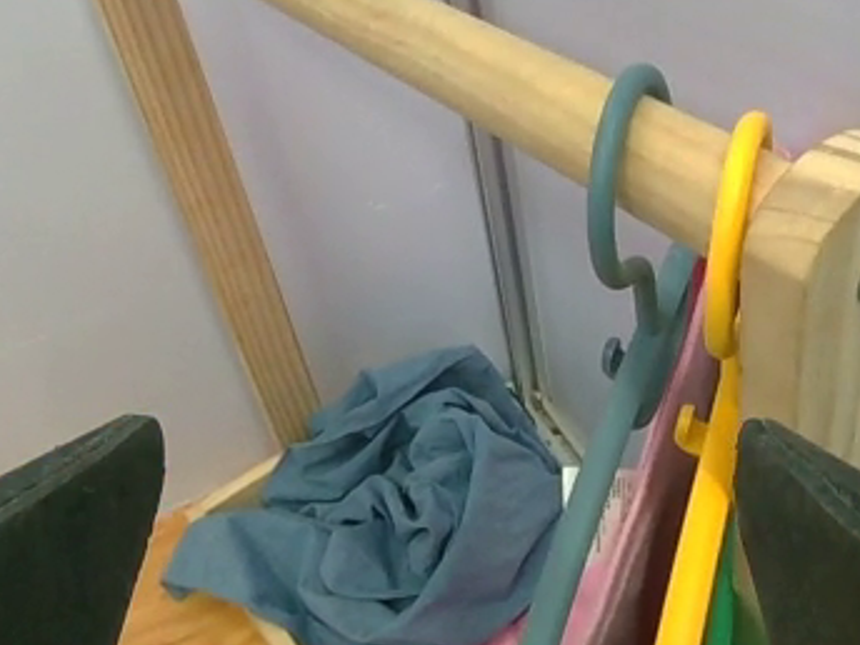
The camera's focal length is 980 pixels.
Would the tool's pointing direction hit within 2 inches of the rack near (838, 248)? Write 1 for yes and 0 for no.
0
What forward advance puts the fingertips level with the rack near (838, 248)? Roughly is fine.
2 inches
